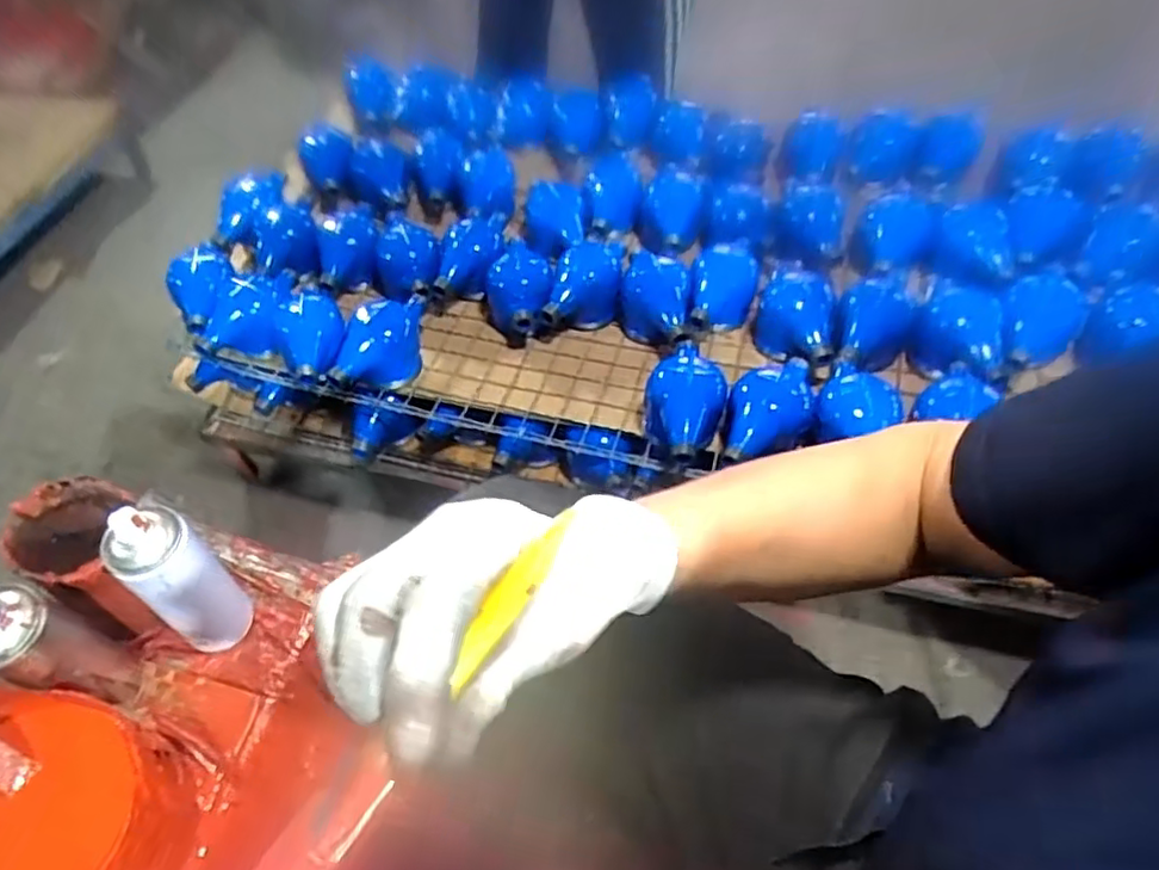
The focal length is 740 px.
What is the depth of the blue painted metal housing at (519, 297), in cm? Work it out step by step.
Endpoints: (519, 242), (519, 339)
Real size ≈ 11.7 cm
Apparent size = 339 - 242 = 97 px
Distance = focal length * real size / apparent size = 740 * 11.7 / 97 = 89.3 cm
